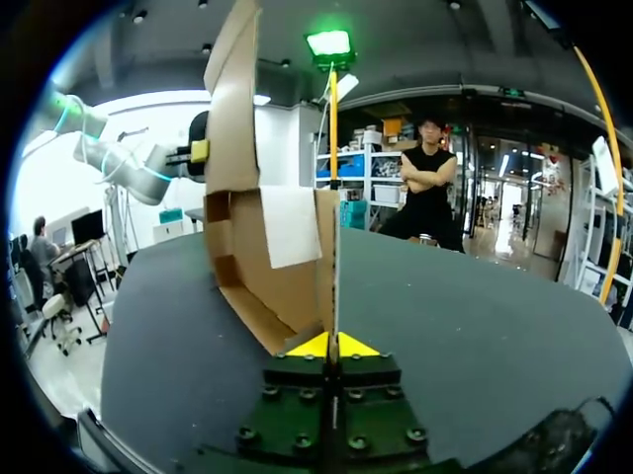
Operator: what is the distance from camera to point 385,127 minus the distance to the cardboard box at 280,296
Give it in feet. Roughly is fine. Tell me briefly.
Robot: Around 7 ft deeper.
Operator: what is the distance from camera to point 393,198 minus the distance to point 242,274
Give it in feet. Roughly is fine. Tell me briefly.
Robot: Around 8 ft deeper.
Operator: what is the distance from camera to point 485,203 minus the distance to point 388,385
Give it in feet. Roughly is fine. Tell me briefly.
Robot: Around 12 ft deeper.
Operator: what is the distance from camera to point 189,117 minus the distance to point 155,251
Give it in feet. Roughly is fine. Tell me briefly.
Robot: Around 5 ft deeper.
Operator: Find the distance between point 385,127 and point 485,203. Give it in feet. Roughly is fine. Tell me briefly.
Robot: Close to 11 ft.
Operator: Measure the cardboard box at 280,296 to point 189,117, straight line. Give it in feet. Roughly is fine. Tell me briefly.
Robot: ~11 ft
